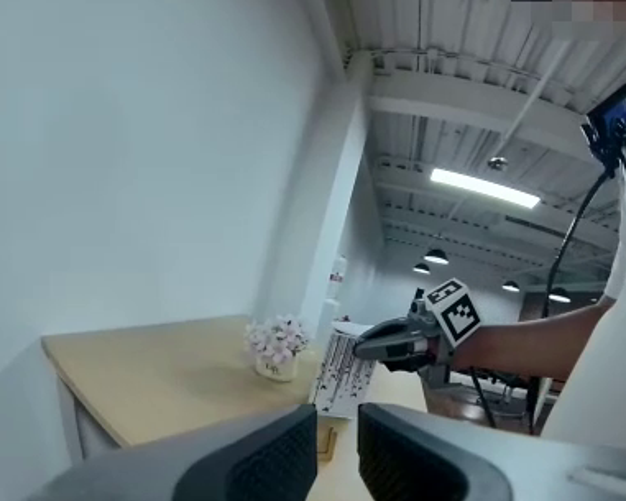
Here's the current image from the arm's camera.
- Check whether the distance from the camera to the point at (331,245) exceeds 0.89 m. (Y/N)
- Y
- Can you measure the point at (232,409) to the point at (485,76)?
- about 2.58 m
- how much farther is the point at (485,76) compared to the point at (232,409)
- about 1.07 m
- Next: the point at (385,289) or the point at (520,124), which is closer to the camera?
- the point at (520,124)
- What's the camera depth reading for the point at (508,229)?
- about 3.28 m
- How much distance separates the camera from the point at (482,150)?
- about 2.29 m
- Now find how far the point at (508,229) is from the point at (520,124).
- about 2.46 m
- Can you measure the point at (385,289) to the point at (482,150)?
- about 2.51 m
